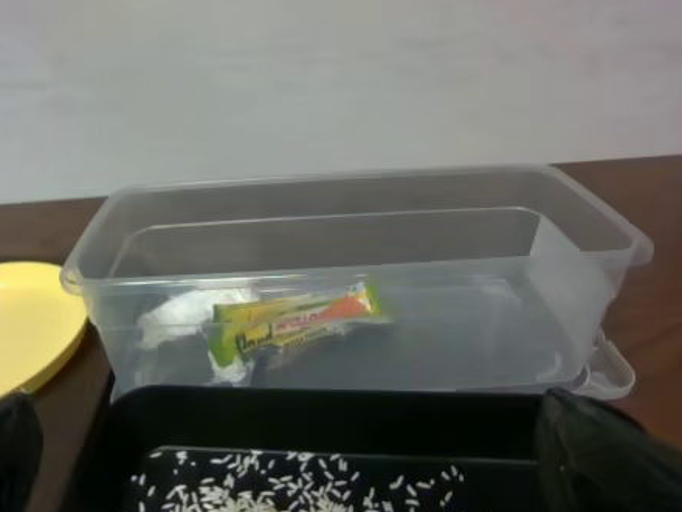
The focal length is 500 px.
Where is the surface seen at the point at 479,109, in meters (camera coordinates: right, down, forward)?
(0.156, -0.167, 0.596)

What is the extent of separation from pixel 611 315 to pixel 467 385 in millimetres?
145

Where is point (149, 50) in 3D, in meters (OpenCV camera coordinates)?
(-0.202, -0.218, 0.508)

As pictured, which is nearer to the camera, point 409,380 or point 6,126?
point 409,380

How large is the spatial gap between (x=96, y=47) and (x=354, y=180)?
0.34 metres

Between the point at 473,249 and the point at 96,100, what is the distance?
425 mm

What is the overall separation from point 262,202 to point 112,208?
0.344 feet

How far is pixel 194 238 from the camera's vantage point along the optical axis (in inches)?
14.45

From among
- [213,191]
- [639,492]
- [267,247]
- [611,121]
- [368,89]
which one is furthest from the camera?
[611,121]

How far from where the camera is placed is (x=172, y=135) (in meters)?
0.56

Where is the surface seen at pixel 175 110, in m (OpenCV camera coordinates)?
(-0.186, -0.163, 0.545)

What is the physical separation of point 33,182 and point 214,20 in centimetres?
29.1

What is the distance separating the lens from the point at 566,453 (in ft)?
0.29

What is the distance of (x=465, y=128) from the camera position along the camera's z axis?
0.60m

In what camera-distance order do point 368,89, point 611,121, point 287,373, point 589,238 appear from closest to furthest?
1. point 287,373
2. point 589,238
3. point 368,89
4. point 611,121

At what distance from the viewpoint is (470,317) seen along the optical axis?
29.1 cm

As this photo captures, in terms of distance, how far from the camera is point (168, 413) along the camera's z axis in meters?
0.27

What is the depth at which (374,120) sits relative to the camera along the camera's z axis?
0.58 m

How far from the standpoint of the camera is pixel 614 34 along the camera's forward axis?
573mm

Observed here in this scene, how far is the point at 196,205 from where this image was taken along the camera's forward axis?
1.169ft

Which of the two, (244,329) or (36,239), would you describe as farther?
(36,239)

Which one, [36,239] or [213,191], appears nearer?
[213,191]

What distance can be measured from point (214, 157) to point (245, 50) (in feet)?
0.41
